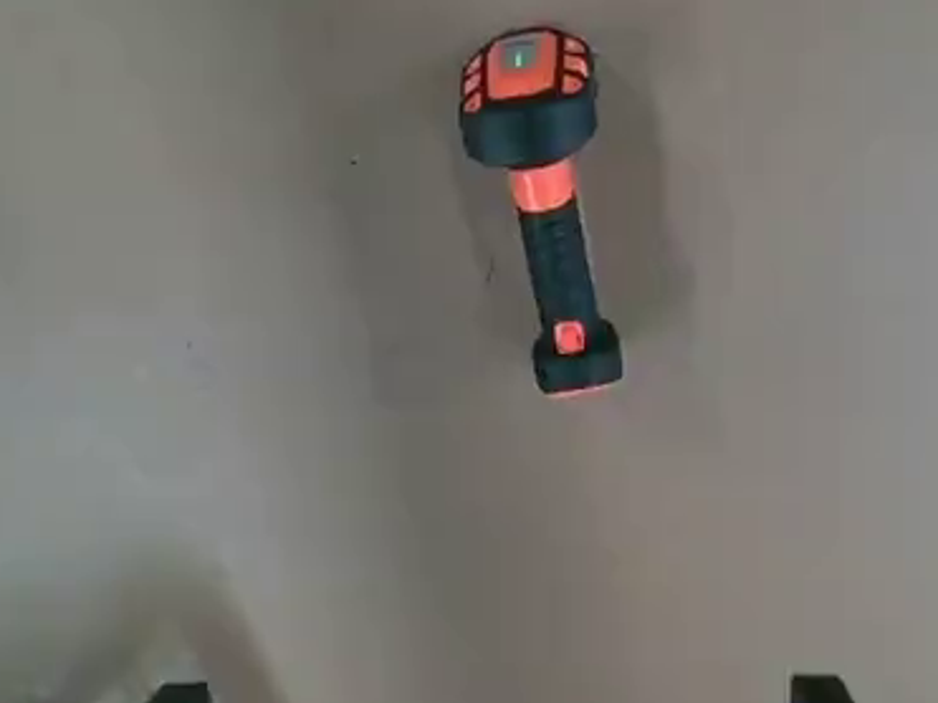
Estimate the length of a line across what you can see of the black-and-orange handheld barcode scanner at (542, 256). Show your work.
Physical span ≈ 19.4 cm
Endpoints: (521, 30), (555, 393)
Span in pixels = √((555 − 521)² + (393 − 30)²) = 365 px
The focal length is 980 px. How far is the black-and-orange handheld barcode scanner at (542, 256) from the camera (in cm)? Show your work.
Distance = focal length × physical span / span in pixels = 980 × 19.4 / 365 = 52.1 cm
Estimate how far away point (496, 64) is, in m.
0.51
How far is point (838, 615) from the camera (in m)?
0.62
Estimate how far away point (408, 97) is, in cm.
55.7
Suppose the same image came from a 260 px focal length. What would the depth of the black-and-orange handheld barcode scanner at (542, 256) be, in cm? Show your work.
Distance = focal length × physical span / span in pixels = 260 × 19.4 / 365 = 13.8 cm
